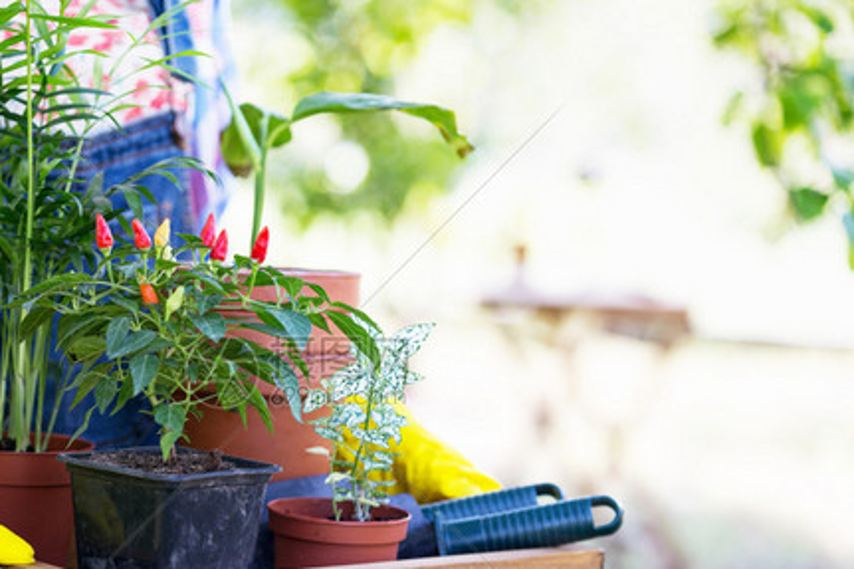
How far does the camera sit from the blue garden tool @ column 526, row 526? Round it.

Approximately 1.2 meters

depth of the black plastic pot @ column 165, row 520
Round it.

Approximately 1.1 meters

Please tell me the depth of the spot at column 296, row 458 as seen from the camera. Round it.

Approximately 1.2 meters

